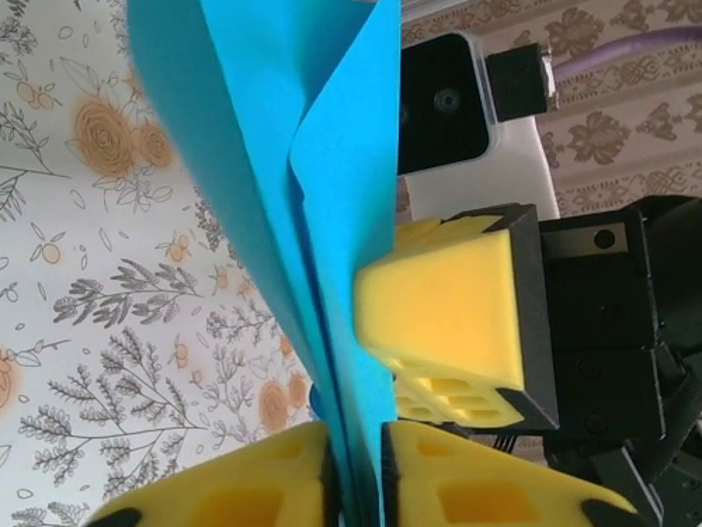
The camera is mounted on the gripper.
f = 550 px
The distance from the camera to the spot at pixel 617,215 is 16.6 cm.
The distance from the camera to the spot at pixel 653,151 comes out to 65.1 cm.
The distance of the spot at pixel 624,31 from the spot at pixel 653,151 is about 15.8 cm.
